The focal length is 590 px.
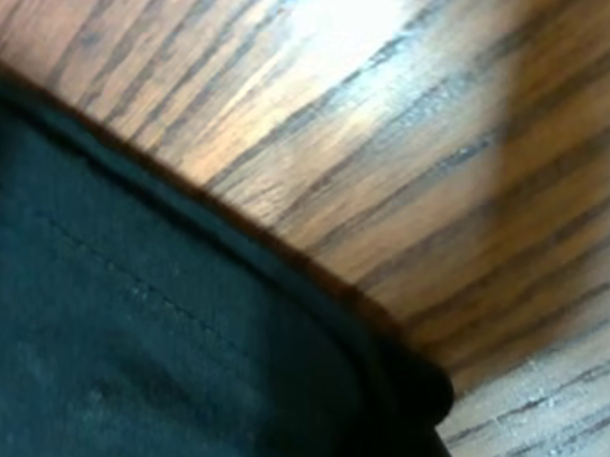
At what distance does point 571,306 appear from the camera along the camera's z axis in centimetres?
8.3

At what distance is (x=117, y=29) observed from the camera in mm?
89

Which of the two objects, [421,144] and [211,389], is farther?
[211,389]

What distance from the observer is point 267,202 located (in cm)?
9.2

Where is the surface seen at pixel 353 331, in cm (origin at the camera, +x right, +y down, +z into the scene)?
(0.8, 1.6, 9.3)

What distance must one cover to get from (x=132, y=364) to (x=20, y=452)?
0.037 metres

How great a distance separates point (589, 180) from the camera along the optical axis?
0.248 ft

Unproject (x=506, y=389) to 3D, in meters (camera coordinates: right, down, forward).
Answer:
(0.033, 0.026, 0.092)

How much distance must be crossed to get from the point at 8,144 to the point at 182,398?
51mm

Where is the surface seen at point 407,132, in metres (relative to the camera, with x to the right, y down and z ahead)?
(0.015, -0.014, 0.081)

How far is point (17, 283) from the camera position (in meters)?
0.110

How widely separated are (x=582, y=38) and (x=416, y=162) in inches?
1.06

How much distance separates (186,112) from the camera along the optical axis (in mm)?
91

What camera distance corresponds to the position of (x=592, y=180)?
0.248 feet

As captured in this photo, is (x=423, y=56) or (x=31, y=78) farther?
(x=31, y=78)

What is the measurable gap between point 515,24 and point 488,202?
0.024 m

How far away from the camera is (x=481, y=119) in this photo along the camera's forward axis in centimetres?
7.7

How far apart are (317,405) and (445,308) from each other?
0.028 m

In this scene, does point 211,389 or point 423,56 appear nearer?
point 423,56

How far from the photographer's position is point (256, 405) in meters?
0.103

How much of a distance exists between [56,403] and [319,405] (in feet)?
0.170
